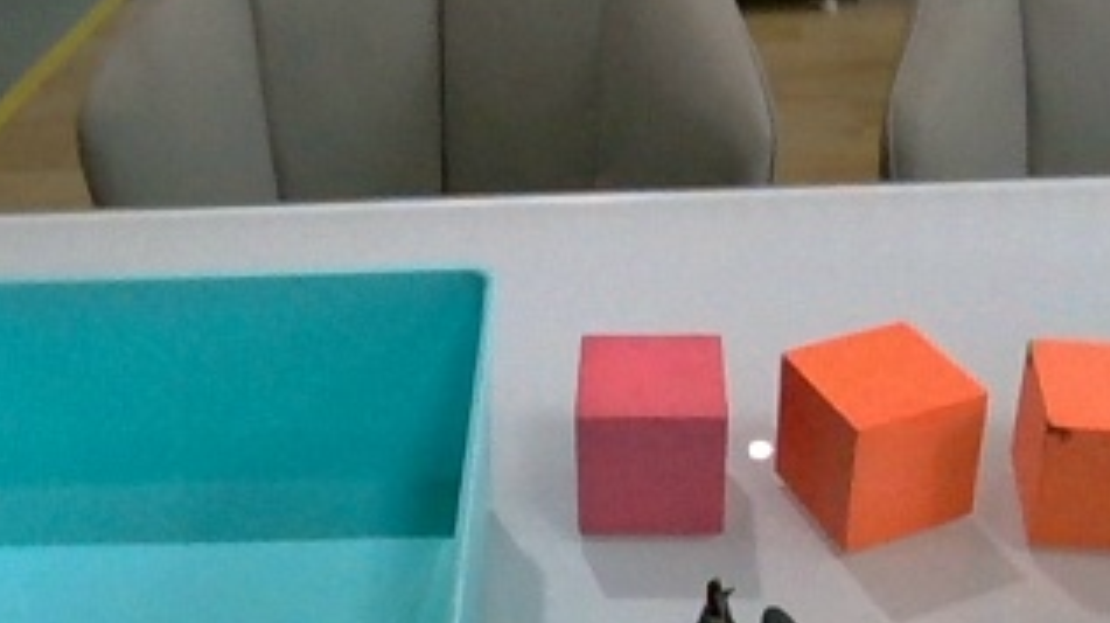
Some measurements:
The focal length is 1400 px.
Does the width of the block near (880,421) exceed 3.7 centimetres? yes
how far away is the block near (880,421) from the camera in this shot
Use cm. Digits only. 52.7
